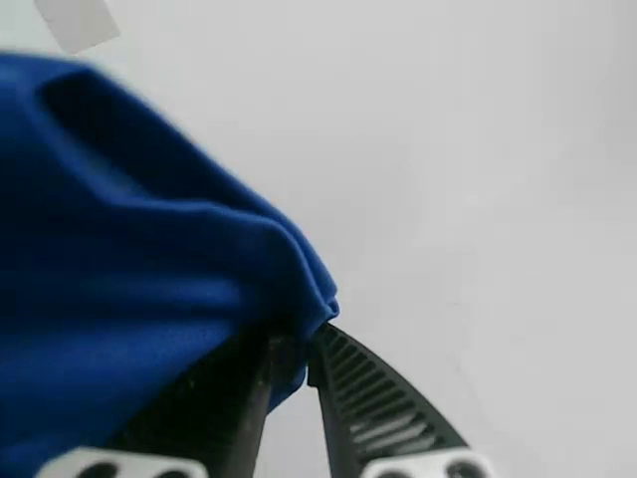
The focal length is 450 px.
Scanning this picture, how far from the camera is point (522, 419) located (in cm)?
49.3

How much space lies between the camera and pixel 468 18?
0.463m

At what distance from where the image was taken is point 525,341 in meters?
0.495

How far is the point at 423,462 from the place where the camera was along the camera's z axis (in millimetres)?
72

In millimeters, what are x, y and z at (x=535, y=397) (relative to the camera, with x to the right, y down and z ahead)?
(229, 174, 496)

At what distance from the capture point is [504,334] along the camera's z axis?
49.1cm

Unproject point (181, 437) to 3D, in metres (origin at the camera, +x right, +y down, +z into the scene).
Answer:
(-0.026, 0.036, 0.081)

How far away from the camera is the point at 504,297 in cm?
49.0

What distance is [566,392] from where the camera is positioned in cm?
50.1

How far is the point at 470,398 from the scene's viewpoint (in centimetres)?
48.4

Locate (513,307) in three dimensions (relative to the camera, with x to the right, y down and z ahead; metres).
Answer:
(0.202, 0.074, 0.492)

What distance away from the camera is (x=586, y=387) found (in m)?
0.503
